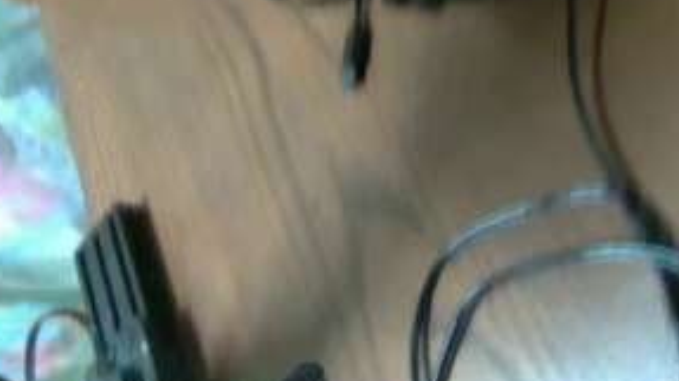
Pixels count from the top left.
Of the point at (55, 268) and the point at (322, 195), the lower depth value goes to the point at (322, 195).
The nearer to the camera, of the point at (65, 79) and the point at (325, 143), is the point at (325, 143).
The point at (256, 356) and the point at (55, 268) sit about 821 millimetres from each other.
The distance between the camera and the point at (519, 202) comes out to 371 millimetres.
In the depth comparison of the point at (72, 299) and the point at (256, 356), the closer one is the point at (256, 356).
